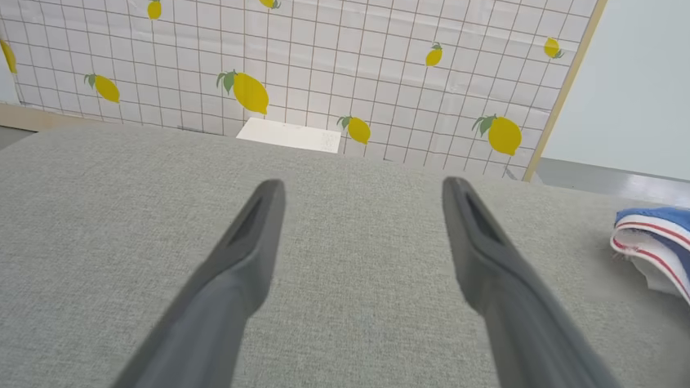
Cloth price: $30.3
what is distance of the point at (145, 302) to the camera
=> 23.1 cm from the camera.
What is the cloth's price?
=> $30.3
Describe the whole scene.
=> Two grey gripper fingers reach open over a mostly bare grey, fabric-like surface. Behind it stands a white gridded backdrop printed with yellow lemons, with a small white piece at its base. A folded blue and white cloth with red stripes lies at the right edge.
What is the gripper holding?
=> Nothing; it's empty.
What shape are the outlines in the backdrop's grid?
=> The grid lines form small squares.
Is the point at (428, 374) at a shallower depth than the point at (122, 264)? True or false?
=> true
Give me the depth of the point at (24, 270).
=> 24.0 cm from the camera.
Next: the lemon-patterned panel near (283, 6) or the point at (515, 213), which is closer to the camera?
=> It looks like the point at (515, 213) is nearer.
